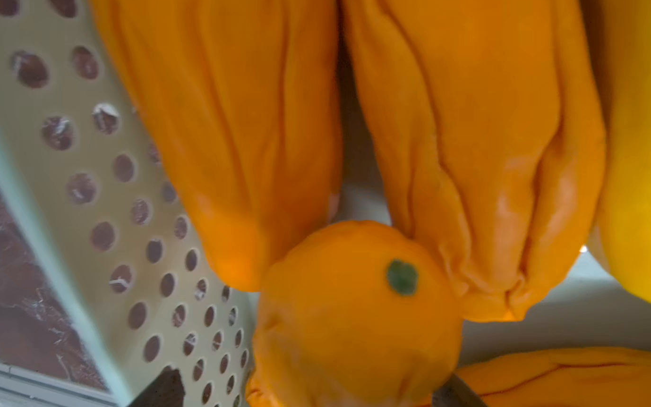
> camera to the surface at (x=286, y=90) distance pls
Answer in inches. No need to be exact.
3in
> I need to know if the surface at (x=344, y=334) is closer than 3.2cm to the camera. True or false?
false
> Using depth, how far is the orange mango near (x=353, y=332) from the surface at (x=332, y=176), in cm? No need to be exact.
4cm
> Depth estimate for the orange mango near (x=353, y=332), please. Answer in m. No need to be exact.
0.07m
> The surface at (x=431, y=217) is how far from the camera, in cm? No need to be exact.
9cm
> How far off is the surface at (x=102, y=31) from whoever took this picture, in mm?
82mm
